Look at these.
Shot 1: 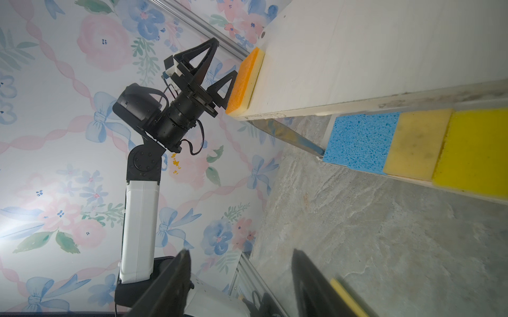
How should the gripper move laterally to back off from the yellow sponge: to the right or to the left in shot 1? left
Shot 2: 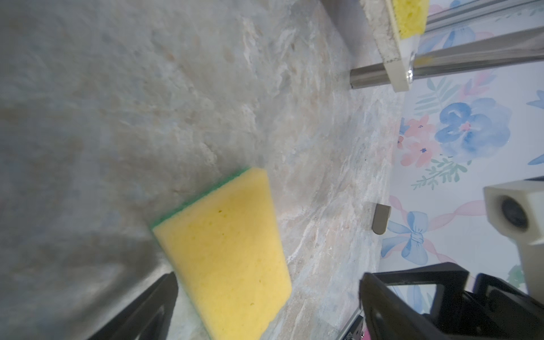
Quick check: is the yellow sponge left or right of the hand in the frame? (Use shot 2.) right
